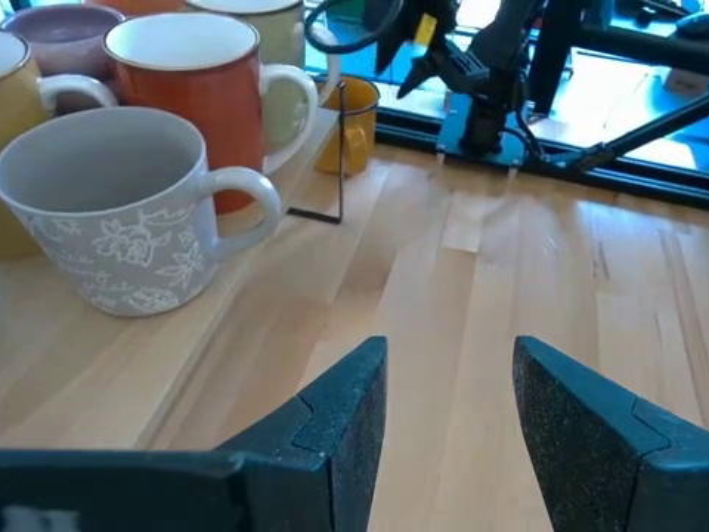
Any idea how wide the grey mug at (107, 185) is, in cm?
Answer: around 10.0 cm
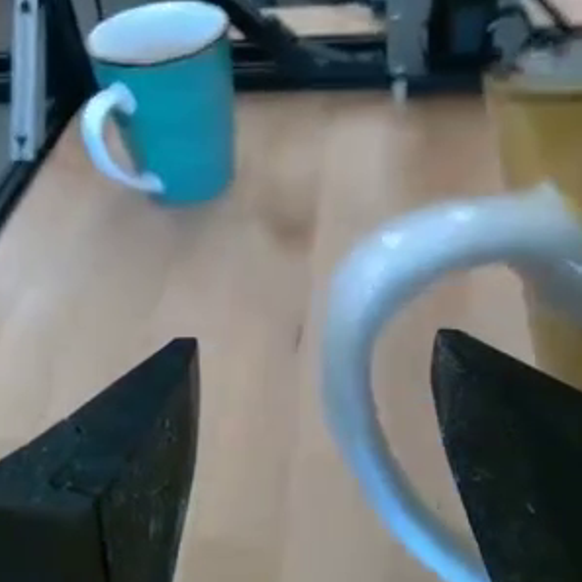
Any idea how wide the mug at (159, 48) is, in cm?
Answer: around 9.7 cm
